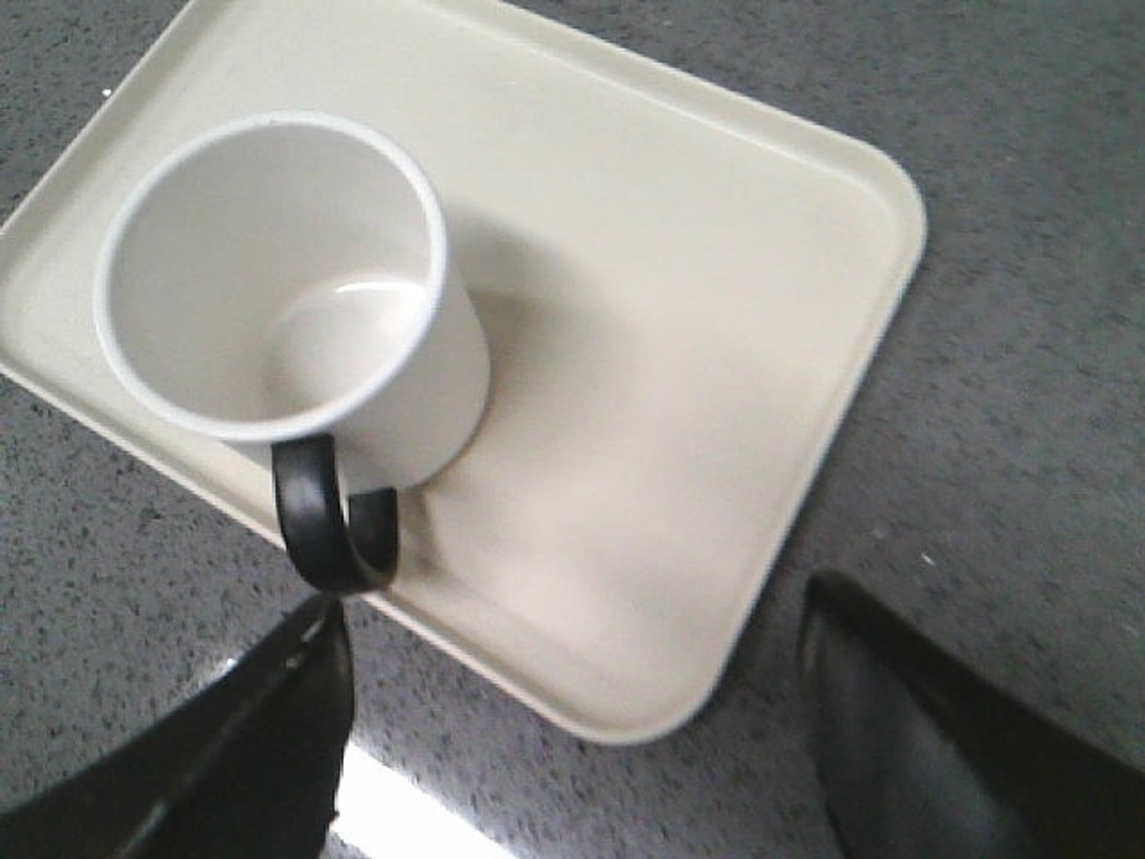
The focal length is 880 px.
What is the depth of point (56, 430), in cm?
32.2
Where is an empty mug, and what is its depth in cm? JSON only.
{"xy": [296, 296], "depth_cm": 32.3}
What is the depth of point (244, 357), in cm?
30.6
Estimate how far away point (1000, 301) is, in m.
0.30
